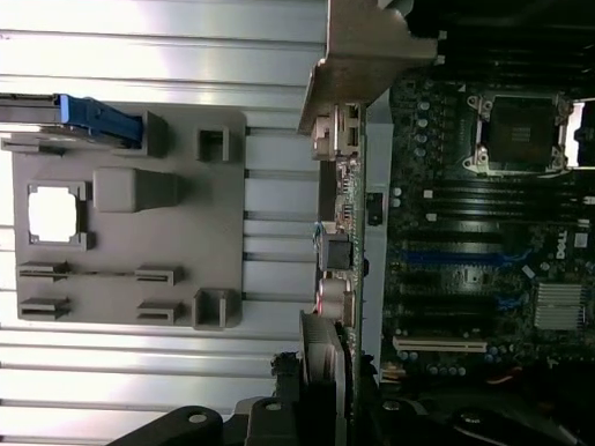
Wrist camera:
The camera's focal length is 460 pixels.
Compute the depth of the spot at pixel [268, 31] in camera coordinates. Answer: 424 millimetres
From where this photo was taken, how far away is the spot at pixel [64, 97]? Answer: 268 millimetres
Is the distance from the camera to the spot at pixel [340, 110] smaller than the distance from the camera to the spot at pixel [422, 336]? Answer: yes
